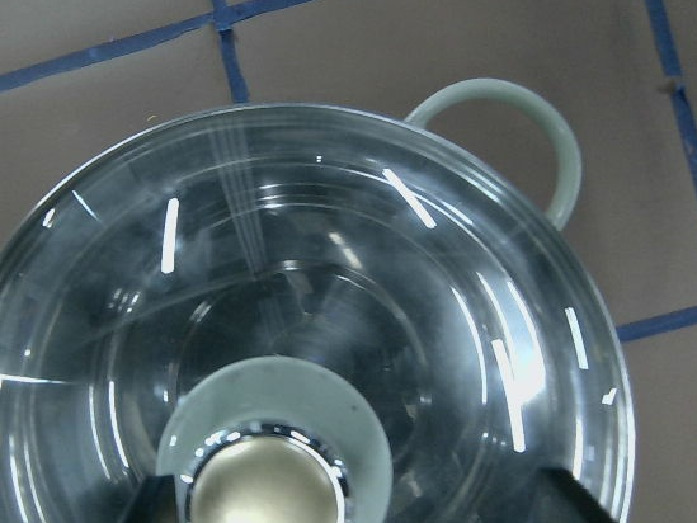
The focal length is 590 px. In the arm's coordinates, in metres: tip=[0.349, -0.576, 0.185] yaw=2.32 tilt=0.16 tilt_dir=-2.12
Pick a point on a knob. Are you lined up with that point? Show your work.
Knob: at (267, 502)
Spot straight below the gripper: (352, 488)
Offset right in the picture ~ -0.022 m
Offset up in the picture ~ 0.001 m
Picture right, in the arm's axes = (cos(yaw), sin(yaw)) = (cos(2.32), sin(2.32)) = (-0.681, 0.732)
Picture up, in the arm's axes = (-sin(yaw), cos(yaw)) = (-0.732, -0.681)
Move = offset right * picture right + offset up * picture up = -0.022 * (-0.681, 0.732) + 0.001 * (-0.732, -0.681) = (0.014, -0.017) m
New position = tip + move = (0.349, -0.576) + (0.014, -0.017) = (0.363, -0.593) m
Length of the move = sqrt(0.014**2 + (-0.017)**2) = 0.022 m
Lined up (within 0.02 m)? 0.022 >= 0.02, so no
